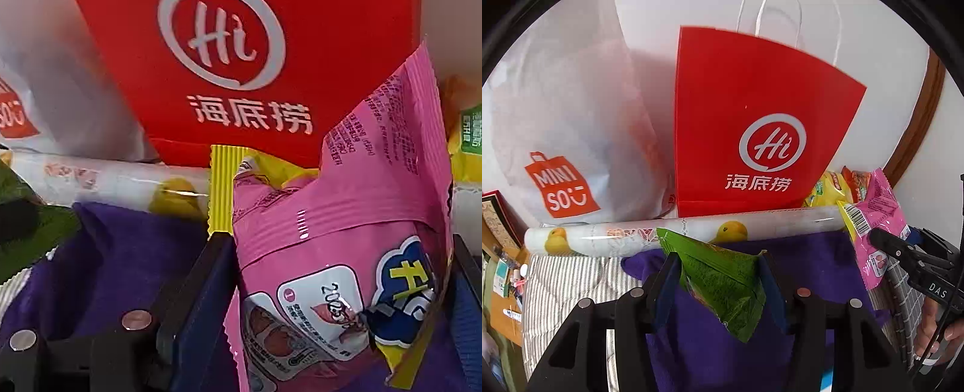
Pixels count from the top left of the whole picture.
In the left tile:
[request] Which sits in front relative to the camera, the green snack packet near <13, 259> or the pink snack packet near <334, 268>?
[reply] pink snack packet
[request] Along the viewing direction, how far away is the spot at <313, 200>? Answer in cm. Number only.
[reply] 9.5
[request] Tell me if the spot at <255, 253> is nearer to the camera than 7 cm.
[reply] No.
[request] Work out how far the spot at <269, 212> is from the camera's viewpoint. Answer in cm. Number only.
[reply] 10.2
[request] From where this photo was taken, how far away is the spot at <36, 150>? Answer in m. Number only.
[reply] 0.376
